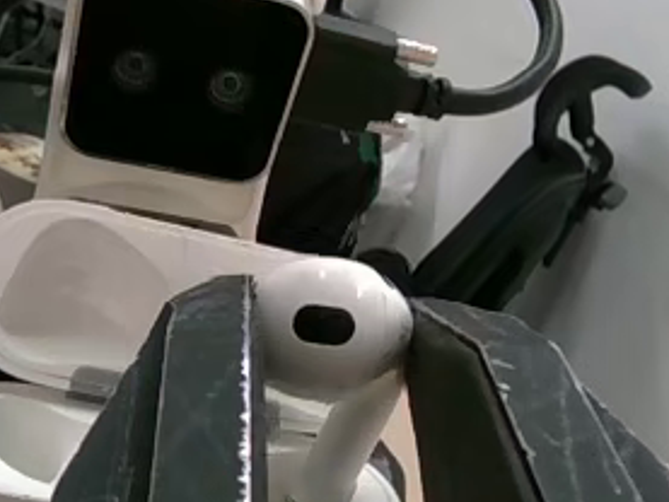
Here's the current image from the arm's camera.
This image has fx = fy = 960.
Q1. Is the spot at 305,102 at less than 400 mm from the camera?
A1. yes

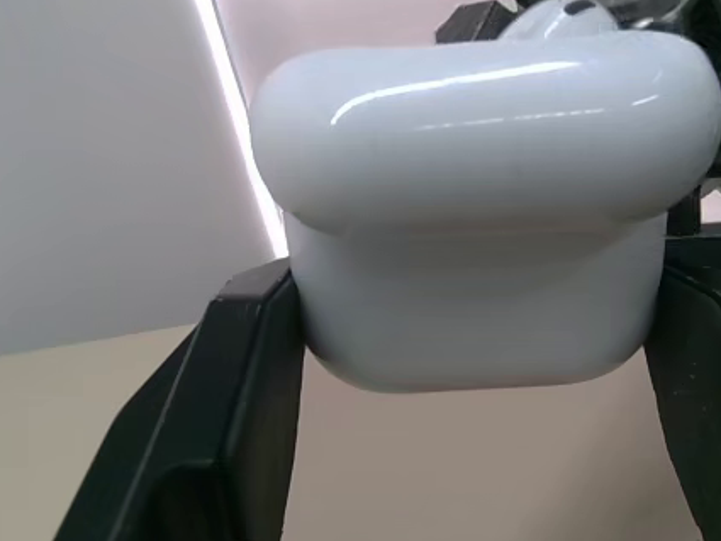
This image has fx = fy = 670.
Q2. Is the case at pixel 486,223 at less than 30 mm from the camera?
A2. no

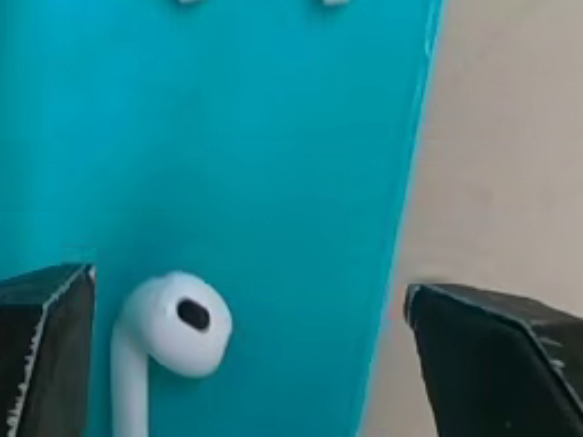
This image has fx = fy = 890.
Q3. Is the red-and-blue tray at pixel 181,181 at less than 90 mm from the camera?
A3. no

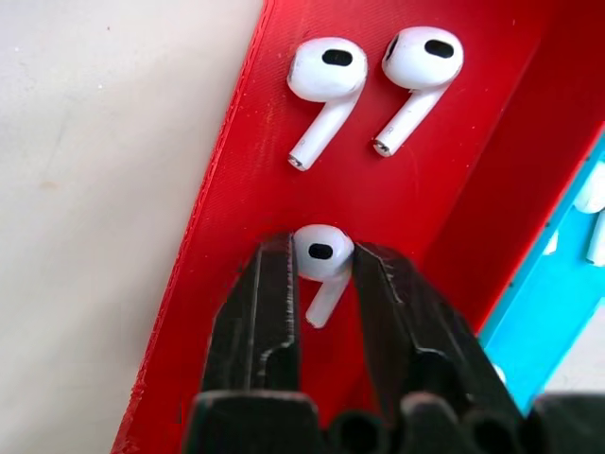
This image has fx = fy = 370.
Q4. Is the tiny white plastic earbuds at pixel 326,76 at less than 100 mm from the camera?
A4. yes

